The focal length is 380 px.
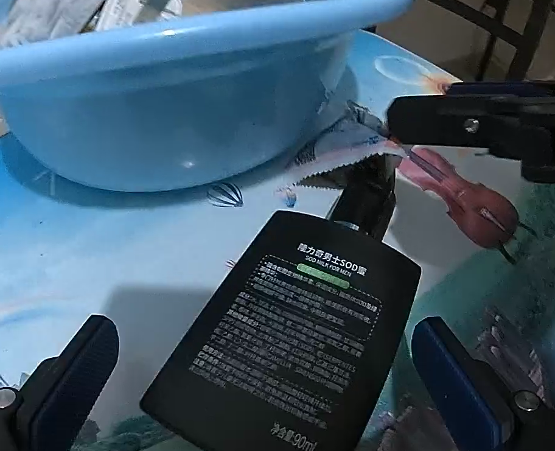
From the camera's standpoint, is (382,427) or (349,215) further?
(349,215)

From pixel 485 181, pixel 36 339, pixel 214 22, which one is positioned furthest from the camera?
pixel 485 181

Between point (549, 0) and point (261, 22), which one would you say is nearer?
point (261, 22)

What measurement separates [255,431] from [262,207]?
103mm

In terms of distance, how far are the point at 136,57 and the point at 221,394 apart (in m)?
0.088

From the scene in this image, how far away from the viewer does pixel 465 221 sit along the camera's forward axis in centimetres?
16.8

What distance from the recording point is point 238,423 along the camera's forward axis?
0.286 feet

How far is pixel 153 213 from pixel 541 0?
0.677 m

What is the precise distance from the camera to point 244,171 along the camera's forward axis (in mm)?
182

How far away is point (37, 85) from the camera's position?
93 millimetres

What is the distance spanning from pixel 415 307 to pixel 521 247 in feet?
0.243

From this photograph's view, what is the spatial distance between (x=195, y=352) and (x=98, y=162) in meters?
0.084

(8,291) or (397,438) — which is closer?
(397,438)

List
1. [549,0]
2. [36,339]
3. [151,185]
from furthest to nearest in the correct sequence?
[549,0] → [151,185] → [36,339]

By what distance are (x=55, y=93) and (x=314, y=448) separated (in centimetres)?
12.8

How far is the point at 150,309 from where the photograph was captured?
5.27 inches

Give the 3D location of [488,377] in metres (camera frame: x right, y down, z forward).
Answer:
(0.052, 0.038, 0.076)

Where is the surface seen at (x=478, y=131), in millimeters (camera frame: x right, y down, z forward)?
(67, -30, 108)

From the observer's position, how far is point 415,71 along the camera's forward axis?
0.270 meters

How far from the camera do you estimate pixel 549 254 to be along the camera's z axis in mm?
156

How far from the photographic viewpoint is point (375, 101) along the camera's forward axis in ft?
0.764

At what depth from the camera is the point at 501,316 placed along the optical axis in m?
0.135

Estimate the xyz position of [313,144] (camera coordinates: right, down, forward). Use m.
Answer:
(0.020, -0.044, 0.199)
